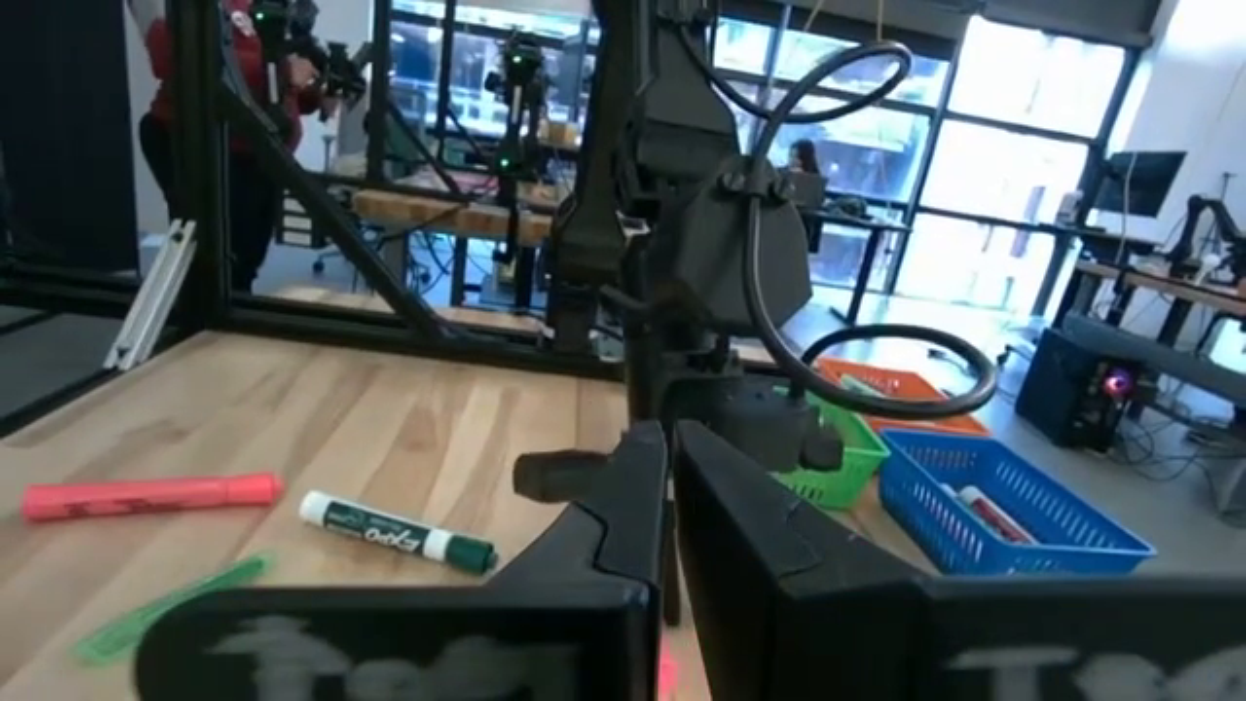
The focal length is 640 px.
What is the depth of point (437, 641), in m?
0.04
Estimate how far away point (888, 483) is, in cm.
49.0
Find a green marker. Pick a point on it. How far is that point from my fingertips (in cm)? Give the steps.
Where the fingertips would meet: at (681, 452), depth ≈ 10.9 cm
Green marker: at (343, 516), depth ≈ 36.3 cm
Ahead = object depth - fingertip depth = 36.3 - 10.9 = 25.4 cm
Right of the fingertips ≈ -16.9 cm
Down from the fingertips ≈ 8.1 cm
Straight-line distance = sqrt(ahead^2 + right^2 + down^2) = sqrt(25.4^2 + (-16.9)^2 + 8.1^2) = 31.6 cm
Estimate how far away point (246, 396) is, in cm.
50.4
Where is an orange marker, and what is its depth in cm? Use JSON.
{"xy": [53, 503], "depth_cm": 33.4}
